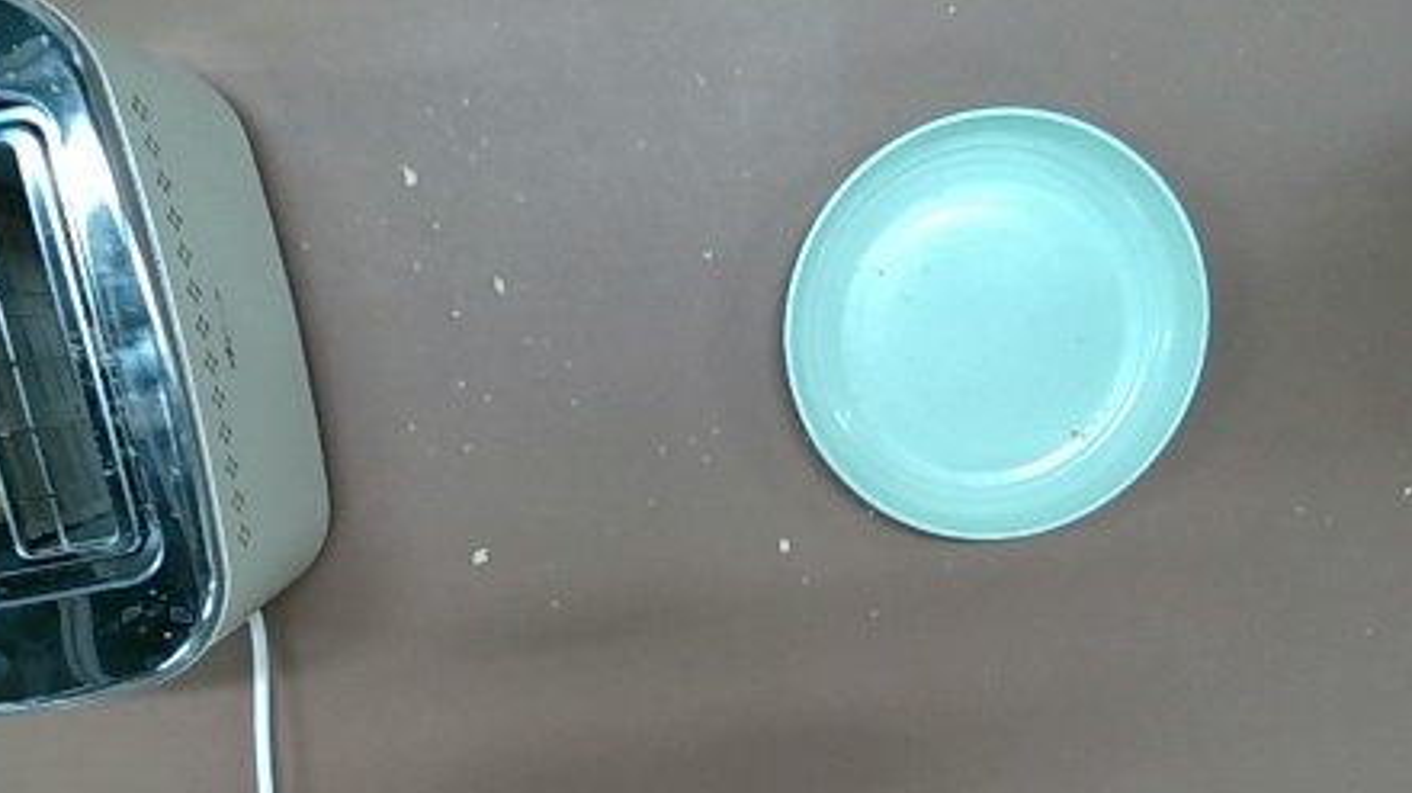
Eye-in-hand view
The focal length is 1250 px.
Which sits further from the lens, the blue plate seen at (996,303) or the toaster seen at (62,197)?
blue plate
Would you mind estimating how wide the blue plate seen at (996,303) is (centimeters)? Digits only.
20
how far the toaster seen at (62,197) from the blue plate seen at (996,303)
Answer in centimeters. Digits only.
40
